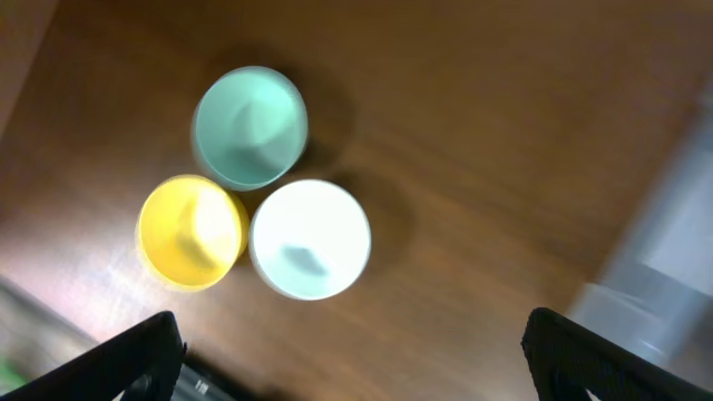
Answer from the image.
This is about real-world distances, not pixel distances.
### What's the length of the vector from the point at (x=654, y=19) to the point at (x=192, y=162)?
50.7 cm

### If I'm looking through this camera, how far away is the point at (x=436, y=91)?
38.1 cm

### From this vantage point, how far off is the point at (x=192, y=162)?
42.7 cm

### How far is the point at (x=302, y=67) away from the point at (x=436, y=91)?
15.0 cm

